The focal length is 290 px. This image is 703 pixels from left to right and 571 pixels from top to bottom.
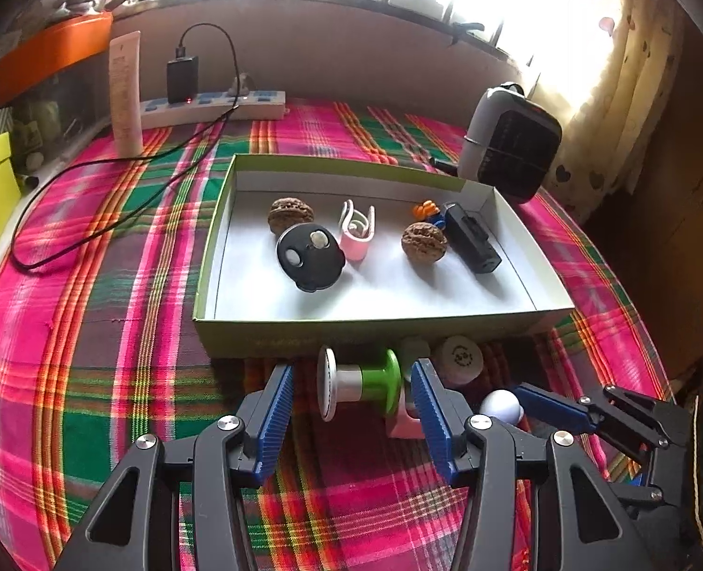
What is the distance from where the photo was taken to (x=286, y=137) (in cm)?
30.0

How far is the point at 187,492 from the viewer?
0.09 meters

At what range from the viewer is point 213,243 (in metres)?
0.14

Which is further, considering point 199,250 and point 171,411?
point 199,250

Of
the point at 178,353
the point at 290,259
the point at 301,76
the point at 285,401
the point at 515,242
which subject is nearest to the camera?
the point at 285,401

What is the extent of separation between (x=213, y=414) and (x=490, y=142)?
33.0 centimetres

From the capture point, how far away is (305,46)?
38.5cm

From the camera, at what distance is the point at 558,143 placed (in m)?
0.25

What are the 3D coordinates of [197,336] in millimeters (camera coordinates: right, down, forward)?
(-82, 27, 137)

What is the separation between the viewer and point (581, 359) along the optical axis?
186 millimetres

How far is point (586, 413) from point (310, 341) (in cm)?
15.4

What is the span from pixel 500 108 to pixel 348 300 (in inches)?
9.96

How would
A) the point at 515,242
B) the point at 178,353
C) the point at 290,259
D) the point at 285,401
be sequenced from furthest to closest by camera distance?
the point at 515,242, the point at 290,259, the point at 178,353, the point at 285,401

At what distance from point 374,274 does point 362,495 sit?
0.432 feet

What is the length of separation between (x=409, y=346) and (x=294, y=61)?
52.7cm

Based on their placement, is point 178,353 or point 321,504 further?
point 178,353

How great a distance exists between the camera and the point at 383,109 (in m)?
0.47

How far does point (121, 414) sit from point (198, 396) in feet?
0.15

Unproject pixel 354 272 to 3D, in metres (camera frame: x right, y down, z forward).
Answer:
(0.002, -0.008, 0.187)

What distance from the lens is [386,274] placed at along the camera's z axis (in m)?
0.19

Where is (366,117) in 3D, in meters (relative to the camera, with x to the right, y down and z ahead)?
(0.023, -0.269, 0.410)

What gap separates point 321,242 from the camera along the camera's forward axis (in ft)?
0.53
